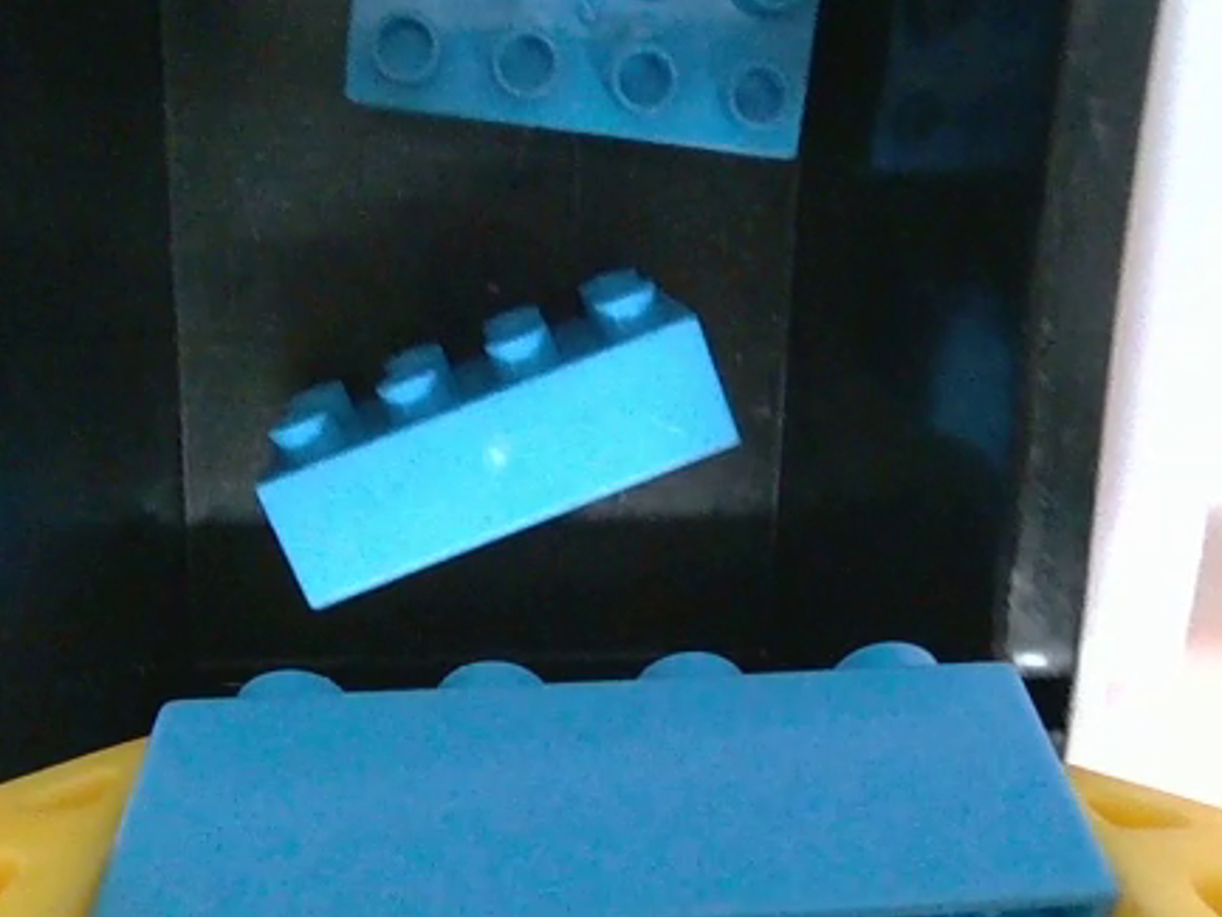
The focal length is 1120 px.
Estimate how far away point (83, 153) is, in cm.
13.1
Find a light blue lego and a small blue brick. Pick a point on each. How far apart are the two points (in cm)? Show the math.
Light blue lego: pixel (534, 4), depth ≈ 14.8 cm
Small blue brick: pixel (695, 864), depth ≈ 6.9 cm
Offset across the image ≈ 8.3 cm
Depth offset = 14.8 - 6.9 = 7.9 cm
Total distance = sqrt(offset across the image^2 + depth offset^2) = sqrt(8.3^2 + 7.9^2) = 11.5 cm
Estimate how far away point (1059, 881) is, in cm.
6.7
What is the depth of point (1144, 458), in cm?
19.7
